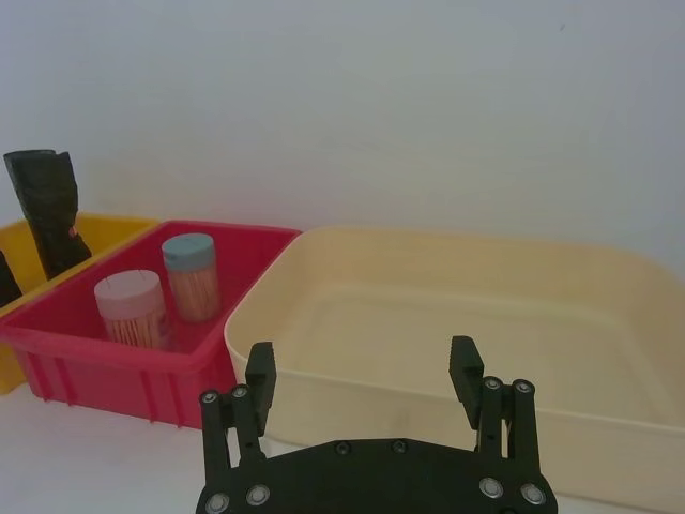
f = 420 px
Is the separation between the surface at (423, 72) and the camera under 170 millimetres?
No
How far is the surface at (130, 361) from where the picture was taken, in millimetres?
285 millimetres
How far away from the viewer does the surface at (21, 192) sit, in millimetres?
399 millimetres
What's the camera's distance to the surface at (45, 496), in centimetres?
27.1 centimetres
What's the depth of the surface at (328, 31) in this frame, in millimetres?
432 millimetres
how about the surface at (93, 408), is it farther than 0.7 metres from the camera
No
